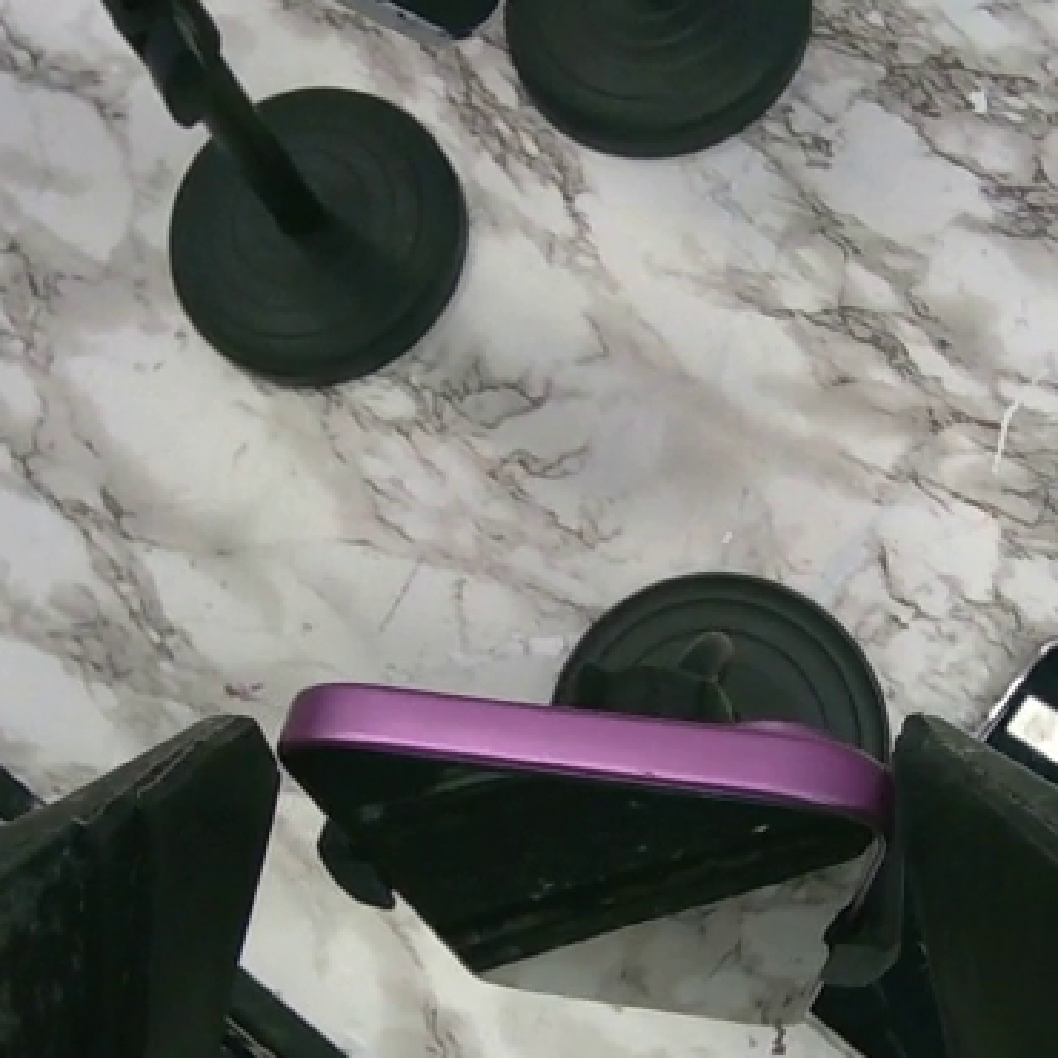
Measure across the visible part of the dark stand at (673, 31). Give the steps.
Actual size ≈ 10.8 cm
Edge pixels: (507, 31), (807, 31)
Size in the image = 807 − 507 = 300 px
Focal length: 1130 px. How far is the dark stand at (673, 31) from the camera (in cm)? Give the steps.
Depth = focal length × actual size / size in the image = 1130 × 10.8 / 300 = 40.7 cm
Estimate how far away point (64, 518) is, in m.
0.419
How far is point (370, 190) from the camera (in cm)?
40.1
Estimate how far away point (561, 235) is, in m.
0.408
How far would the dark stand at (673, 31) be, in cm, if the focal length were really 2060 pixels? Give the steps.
Depth = focal length × actual size / size in the image = 2060 × 10.8 / 300 = 74.2 cm
